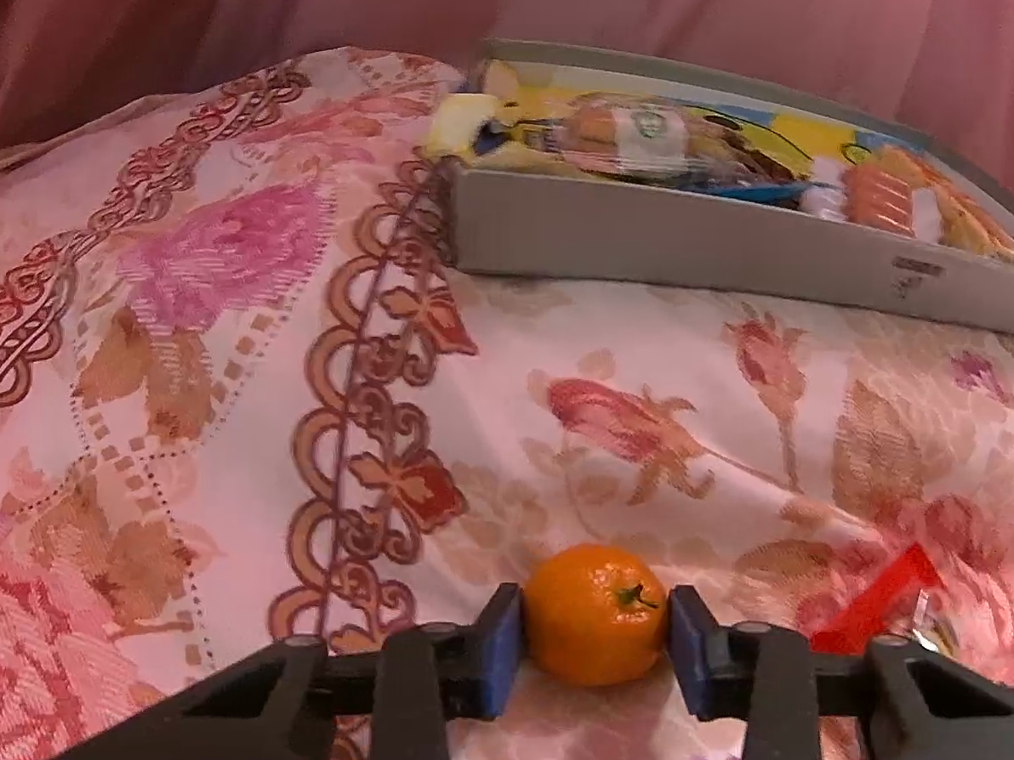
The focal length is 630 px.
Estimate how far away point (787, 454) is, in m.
0.193
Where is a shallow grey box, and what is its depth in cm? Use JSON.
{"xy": [762, 248], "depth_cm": 20.6}
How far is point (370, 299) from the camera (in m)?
0.174
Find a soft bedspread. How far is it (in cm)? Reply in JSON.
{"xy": [167, 414], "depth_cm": 16.0}
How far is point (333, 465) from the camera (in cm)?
16.2
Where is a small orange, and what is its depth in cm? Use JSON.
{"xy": [594, 615], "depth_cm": 13.1}
